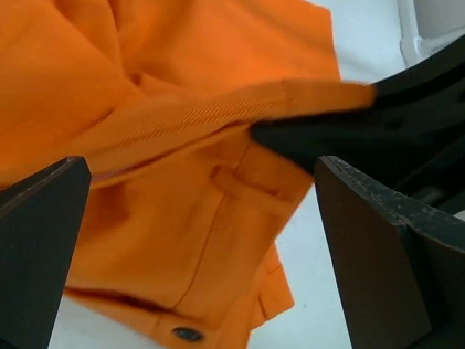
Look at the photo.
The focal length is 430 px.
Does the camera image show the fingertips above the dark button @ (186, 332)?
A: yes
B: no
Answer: A
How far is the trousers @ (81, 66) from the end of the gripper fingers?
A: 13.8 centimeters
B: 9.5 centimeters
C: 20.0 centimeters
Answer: A
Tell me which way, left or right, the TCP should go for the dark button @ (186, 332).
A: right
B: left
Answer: B
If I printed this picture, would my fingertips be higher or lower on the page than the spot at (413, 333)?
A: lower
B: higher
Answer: B
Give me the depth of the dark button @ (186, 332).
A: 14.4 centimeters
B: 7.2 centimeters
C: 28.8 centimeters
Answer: C
